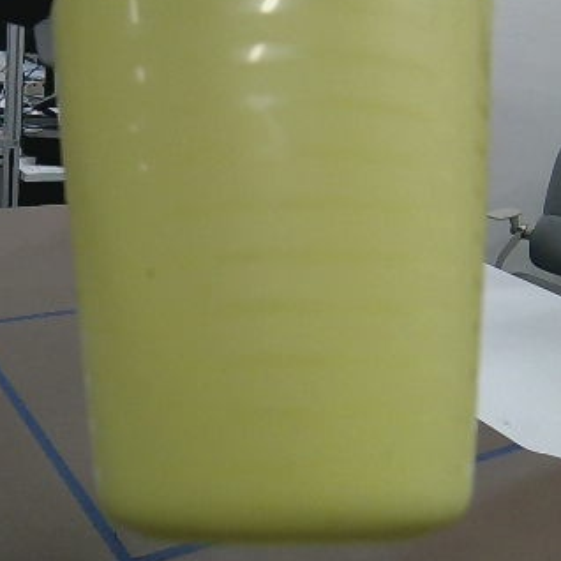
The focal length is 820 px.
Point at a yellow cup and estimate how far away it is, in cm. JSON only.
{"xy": [272, 59], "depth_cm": 11.4}
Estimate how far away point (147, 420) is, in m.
0.12
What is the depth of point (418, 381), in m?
0.12
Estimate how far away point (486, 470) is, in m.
0.70
